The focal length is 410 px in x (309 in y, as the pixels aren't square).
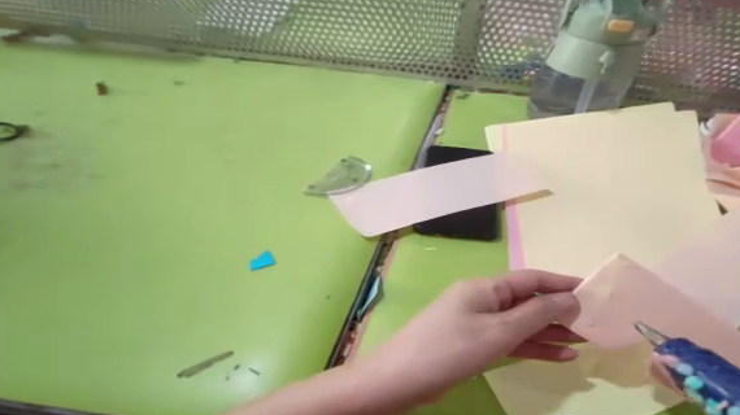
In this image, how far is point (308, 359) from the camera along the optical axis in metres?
0.268

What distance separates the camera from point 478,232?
362 mm

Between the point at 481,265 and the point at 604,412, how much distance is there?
164mm

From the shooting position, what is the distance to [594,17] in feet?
1.379

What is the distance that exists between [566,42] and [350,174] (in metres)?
0.293

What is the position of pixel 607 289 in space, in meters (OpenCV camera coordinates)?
(0.136, 0.062, 0.211)

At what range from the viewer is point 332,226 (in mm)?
371

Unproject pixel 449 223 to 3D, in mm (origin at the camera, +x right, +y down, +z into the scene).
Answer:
(73, 20, 369)

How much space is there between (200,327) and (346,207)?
0.579 feet

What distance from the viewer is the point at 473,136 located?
497 mm

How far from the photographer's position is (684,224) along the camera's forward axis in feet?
1.156

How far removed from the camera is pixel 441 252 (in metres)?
0.346

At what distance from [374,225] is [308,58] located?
0.403 metres

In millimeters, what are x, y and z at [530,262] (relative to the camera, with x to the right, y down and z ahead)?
(137, 62, 329)

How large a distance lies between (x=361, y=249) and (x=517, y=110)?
0.350m

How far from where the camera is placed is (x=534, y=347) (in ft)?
0.717

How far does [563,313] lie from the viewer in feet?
0.678
